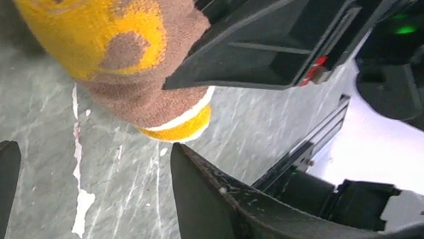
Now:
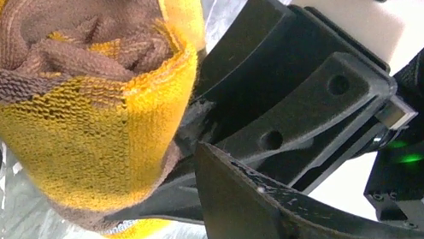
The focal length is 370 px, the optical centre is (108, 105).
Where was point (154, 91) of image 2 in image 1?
moved
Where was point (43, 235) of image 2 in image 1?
hidden
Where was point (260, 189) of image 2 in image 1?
on the gripper
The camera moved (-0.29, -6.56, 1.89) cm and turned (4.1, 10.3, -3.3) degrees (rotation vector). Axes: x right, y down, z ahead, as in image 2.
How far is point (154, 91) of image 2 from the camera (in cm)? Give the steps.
Same point in image 1: it moved, so can't triangulate
Depth ≈ 10.8 cm
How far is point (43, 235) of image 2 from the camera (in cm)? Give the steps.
Same point in image 1: hidden, so can't triangulate
Depth ≈ 20.1 cm
